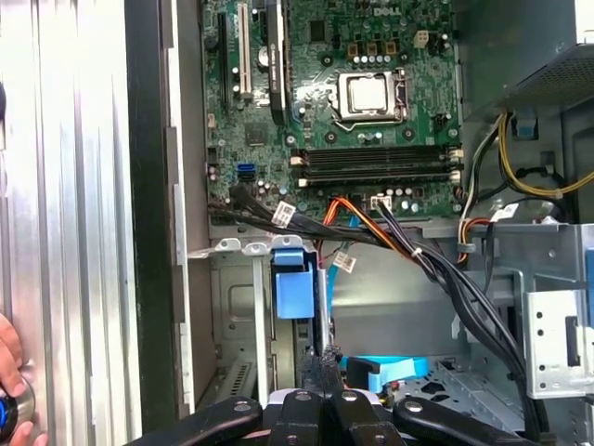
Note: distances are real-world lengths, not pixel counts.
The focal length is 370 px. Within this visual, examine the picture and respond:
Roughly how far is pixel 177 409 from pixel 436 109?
332 millimetres

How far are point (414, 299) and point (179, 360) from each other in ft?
0.820

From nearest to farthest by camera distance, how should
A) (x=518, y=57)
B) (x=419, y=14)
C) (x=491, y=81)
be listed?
(x=518, y=57), (x=491, y=81), (x=419, y=14)

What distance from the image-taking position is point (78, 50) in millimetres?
372

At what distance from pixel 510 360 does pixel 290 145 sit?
9.81 inches

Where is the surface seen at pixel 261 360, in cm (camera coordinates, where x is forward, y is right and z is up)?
(21.4, -2.1, -7.8)

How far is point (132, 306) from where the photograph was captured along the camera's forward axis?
0.369 meters

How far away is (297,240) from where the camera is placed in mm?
211

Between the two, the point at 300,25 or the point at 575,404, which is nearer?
the point at 575,404

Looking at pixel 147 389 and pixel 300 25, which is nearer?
pixel 147 389

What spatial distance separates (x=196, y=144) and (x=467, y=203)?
254mm

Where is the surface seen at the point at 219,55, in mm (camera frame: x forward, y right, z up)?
(352, -75, 165)

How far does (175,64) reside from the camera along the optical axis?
203mm

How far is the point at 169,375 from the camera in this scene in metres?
0.194

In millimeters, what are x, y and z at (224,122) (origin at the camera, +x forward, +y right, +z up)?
(353, -70, 101)

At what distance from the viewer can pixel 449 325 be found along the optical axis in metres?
0.370

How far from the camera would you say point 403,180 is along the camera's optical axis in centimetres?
34.3

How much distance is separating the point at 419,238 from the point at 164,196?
25.6cm

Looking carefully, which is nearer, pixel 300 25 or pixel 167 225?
pixel 167 225

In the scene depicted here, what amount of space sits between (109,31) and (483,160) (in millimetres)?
401

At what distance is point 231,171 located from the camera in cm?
35.1

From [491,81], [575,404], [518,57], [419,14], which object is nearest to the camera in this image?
[575,404]

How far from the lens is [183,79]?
0.952ft
